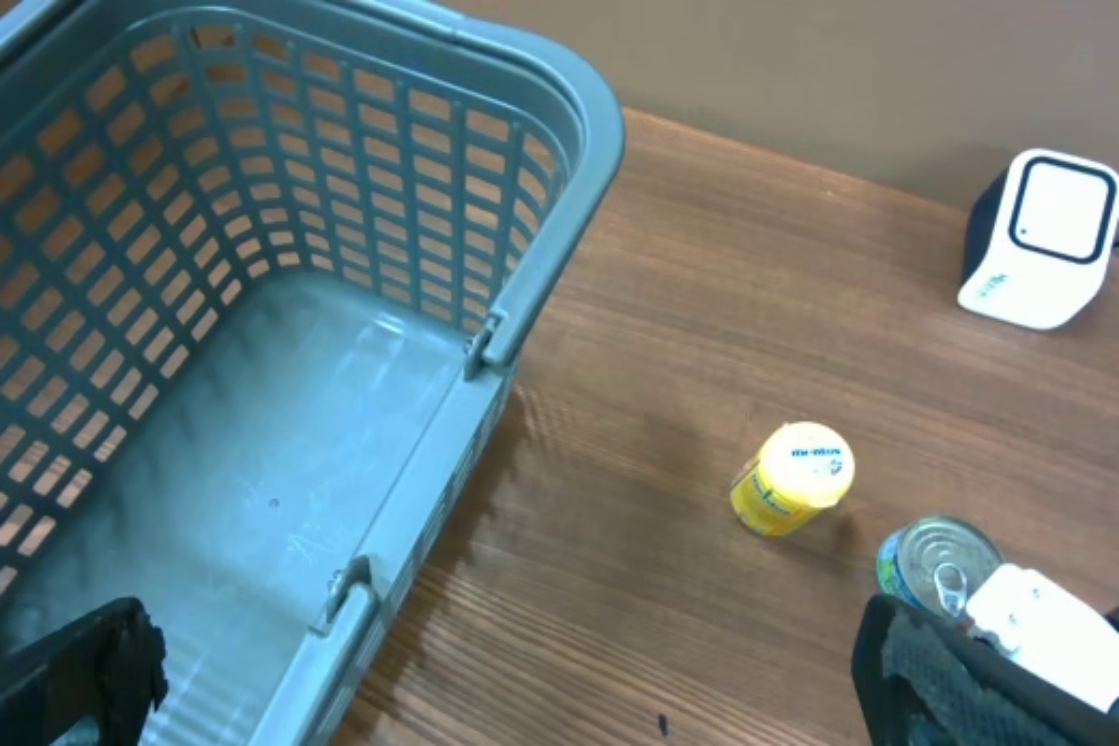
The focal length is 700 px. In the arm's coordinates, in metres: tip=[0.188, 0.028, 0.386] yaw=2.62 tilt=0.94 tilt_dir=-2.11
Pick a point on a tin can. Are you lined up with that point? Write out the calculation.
Tin can: at (795, 476)
Where the gripper would land, going straight down: (489, 731)
Gap right in the image: about 0.191 m
Gap up in the image: about 0.145 m
Image right, in the arm's axes = (cos(yaw), sin(yaw)) = (cos(2.62), sin(2.62)) = (-0.867, 0.498)
Image up, in the arm's axes = (-sin(yaw), cos(yaw)) = (-0.498, -0.867)
Move = gap right * image right + gap up * image up = 0.191 * (-0.867, 0.498) + 0.145 * (-0.498, -0.867) = (-0.238, -0.031) m
New position = tip + move = (0.188, 0.028) + (-0.238, -0.031) = (-0.050, -0.003) m
Distance to move = sqrt((-0.238)^2 + (-0.031)^2) = 0.240 m
Lined up (within 0.02 m)? 0.240 >= 0.02, so no
